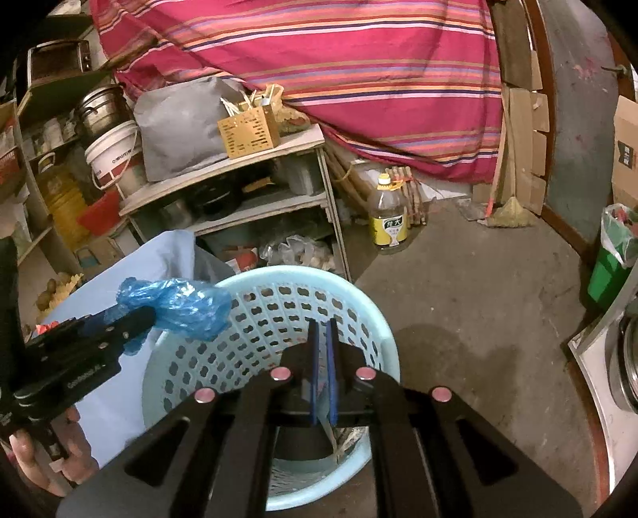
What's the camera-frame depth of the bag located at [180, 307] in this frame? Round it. approximately 17 cm
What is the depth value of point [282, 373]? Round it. approximately 8 cm
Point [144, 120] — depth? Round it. approximately 60 cm
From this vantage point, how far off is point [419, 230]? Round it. approximately 113 cm
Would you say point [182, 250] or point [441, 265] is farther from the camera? point [441, 265]
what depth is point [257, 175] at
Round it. approximately 85 cm
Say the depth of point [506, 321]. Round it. approximately 65 cm
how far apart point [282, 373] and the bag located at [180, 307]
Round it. approximately 13 cm
